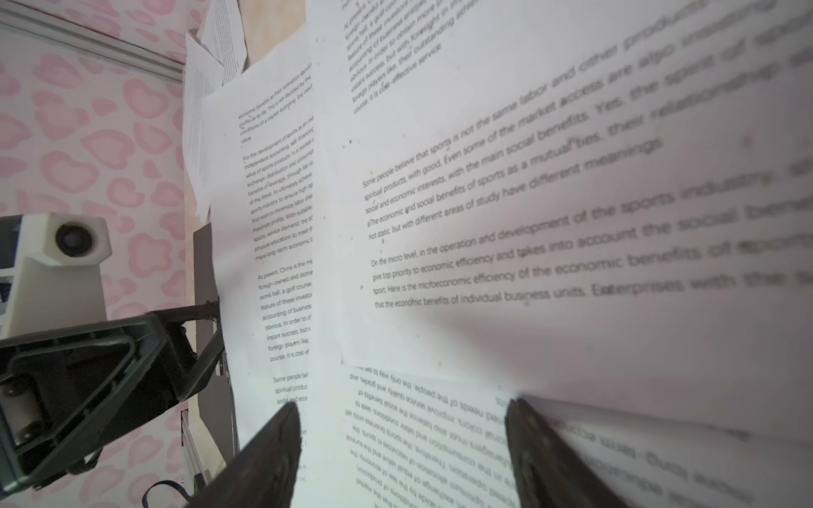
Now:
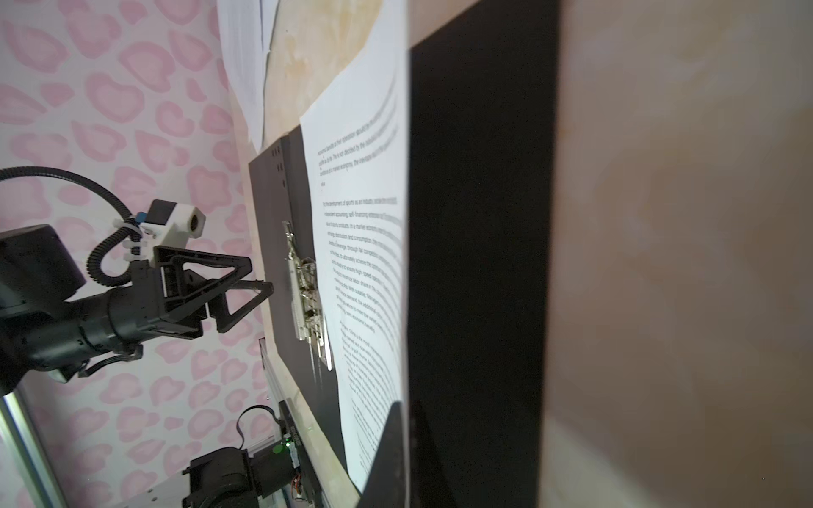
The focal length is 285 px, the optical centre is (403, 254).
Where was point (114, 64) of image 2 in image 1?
[75, 146]
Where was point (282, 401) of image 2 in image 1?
[198, 475]
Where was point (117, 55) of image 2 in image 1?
[80, 138]
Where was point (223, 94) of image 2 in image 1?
[178, 173]
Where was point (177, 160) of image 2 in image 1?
[121, 227]
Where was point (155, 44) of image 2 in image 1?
[120, 132]
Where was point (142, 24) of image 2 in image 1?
[110, 117]
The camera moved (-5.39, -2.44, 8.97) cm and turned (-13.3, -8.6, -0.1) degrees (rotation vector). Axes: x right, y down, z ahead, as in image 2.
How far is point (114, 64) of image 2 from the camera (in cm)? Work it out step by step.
In image 1: (75, 146)
Lens distortion: small, but non-square pixels can throw off triangulation
Depth by eye ≈ 48.1 cm
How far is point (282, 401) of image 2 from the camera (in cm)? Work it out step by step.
In image 1: (198, 475)
Lens distortion: small, but non-square pixels can throw off triangulation
Depth by eye ≈ 54.1 cm
